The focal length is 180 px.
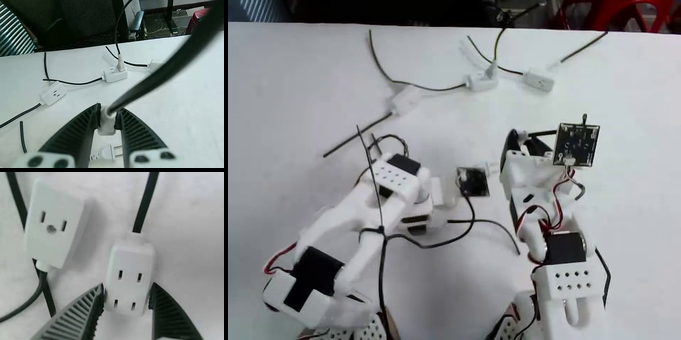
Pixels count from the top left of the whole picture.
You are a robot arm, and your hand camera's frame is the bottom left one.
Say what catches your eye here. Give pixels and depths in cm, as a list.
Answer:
- white two-slot outlet socket (129, 275): 11.1 cm

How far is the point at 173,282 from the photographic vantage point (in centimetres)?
13.1

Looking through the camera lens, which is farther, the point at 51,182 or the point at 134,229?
the point at 134,229

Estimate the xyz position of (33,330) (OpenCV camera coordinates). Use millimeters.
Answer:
(-68, 65, 153)

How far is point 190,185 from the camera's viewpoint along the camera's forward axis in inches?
4.04

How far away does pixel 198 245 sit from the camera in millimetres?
119

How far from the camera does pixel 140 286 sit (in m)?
0.11

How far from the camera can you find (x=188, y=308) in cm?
14.2

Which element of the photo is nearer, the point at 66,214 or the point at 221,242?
the point at 66,214

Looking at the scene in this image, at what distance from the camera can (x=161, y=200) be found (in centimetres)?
10.6

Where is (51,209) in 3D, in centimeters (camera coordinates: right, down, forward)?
(-3.2, -2.4, 9.1)

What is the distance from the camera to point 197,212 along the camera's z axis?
110 mm

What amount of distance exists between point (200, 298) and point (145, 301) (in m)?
0.05

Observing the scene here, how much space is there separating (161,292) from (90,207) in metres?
0.07

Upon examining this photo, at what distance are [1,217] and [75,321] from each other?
78 millimetres

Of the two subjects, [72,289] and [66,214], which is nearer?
[66,214]

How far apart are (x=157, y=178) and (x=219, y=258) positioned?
0.07m

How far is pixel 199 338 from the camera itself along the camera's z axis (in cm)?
8.4
